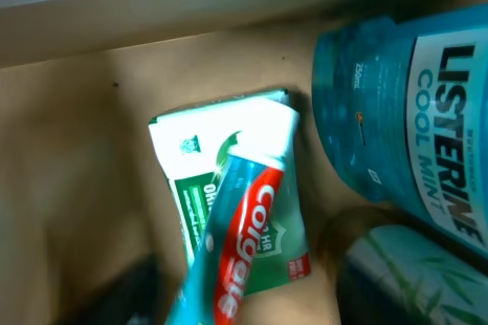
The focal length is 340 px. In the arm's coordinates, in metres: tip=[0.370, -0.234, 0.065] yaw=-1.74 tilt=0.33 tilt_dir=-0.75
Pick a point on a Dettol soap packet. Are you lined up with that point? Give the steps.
Dettol soap packet: pixel (196, 132)
Spot straight below the gripper: (233, 235)
Gap right in the picture ~ -0.012 m
Gap up in the picture ~ 0.033 m
Picture right, in the arm's axes = (cos(yaw), sin(yaw)) = (cos(-1.74), sin(-1.74)) = (-0.168, -0.986)
Picture up, in the arm's axes = (-sin(yaw), cos(yaw)) = (0.986, -0.168)
Move = gap right * picture right + gap up * picture up = -0.012 * (-0.168, -0.986) + 0.033 * (0.986, -0.168) = (0.035, 0.006) m
New position = tip + move = (0.370, -0.234) + (0.035, 0.006) = (0.405, -0.228) m
Length of the move = sqrt(0.035**2 + 0.006**2) = 0.036 m
Lined up (within 0.02 m)? 0.036 >= 0.02, so no
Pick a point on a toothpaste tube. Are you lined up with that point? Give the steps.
Toothpaste tube: pixel (202, 315)
Spot straight below the gripper: (233, 235)
Gap right in the picture ~ -0.012 m
Gap up in the picture ~ -0.025 m
Picture right, in the arm's axes = (cos(yaw), sin(yaw)) = (cos(-1.74), sin(-1.74)) = (-0.168, -0.986)
Picture up, in the arm's axes = (-sin(yaw), cos(yaw)) = (0.986, -0.168)
Move = gap right * picture right + gap up * picture up = -0.012 * (-0.168, -0.986) + (-0.025) * (0.986, -0.168) = (-0.023, 0.016) m
New position = tip + move = (0.370, -0.234) + (-0.023, 0.016) = (0.347, -0.218) m
Length of the move = sqrt((-0.023)**2 + 0.016**2) = 0.028 m
Lined up (within 0.02 m)? 0.028 >= 0.02, so no
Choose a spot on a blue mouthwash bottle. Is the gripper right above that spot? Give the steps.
Blue mouthwash bottle: pixel (398, 100)
Spot straight below the gripper: (233, 235)
Gap right in the picture ~ 0.043 m
Gap up in the picture ~ 0.048 m
Picture right, in the arm's axes = (cos(yaw), sin(yaw)) = (cos(-1.74), sin(-1.74)) = (-0.168, -0.986)
Picture up, in the arm's axes = (-sin(yaw), cos(yaw)) = (0.986, -0.168)
Move = gap right * picture right + gap up * picture up = 0.043 * (-0.168, -0.986) + 0.048 * (0.986, -0.168) = (0.040, -0.050) m
New position = tip + move = (0.370, -0.234) + (0.040, -0.050) = (0.410, -0.284) m
Length of the move = sqrt(0.040**2 + (-0.050)**2) = 0.064 m
Lined up (within 0.02 m)? 0.064 >= 0.02, so no
